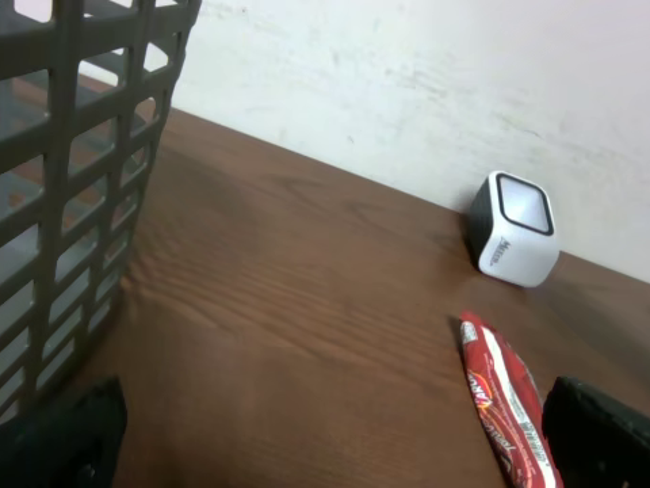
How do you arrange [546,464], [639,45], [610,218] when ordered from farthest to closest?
[610,218] > [639,45] > [546,464]

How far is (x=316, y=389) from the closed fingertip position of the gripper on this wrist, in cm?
21.4

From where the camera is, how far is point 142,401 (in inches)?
9.90

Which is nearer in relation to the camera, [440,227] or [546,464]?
[546,464]

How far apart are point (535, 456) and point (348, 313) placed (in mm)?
168

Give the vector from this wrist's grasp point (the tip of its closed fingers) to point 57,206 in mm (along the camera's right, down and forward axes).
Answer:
(-83, -45, 40)

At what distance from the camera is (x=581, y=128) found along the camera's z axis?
1.799 feet

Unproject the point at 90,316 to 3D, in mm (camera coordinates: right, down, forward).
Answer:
(-117, 36, 220)

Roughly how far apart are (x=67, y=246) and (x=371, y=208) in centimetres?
42.1

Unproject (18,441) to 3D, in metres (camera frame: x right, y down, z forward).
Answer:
(-0.048, 0.031, 0.069)

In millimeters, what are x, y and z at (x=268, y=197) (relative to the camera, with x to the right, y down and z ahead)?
(-61, -51, 479)

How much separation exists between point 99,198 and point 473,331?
30.7 centimetres

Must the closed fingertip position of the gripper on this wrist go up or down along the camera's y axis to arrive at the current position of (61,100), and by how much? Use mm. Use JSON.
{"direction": "up", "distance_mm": 71}

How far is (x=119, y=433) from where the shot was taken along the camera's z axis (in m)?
0.10

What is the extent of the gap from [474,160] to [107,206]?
508 millimetres

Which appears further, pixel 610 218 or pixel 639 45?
pixel 610 218

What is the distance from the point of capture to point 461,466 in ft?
0.95

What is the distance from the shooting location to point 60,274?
17.3 cm

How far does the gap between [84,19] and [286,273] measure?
0.956 feet

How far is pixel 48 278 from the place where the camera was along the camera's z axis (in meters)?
0.15

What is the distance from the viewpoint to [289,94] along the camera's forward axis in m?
0.56

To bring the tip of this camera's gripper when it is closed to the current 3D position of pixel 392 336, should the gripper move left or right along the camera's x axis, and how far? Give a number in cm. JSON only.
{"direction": "right", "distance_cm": 5.5}

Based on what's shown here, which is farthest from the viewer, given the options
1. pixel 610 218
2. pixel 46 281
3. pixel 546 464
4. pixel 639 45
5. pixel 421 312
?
pixel 610 218

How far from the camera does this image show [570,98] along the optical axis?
0.53 m

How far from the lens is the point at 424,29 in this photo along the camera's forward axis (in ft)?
1.66

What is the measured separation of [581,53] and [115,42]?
21.57 inches
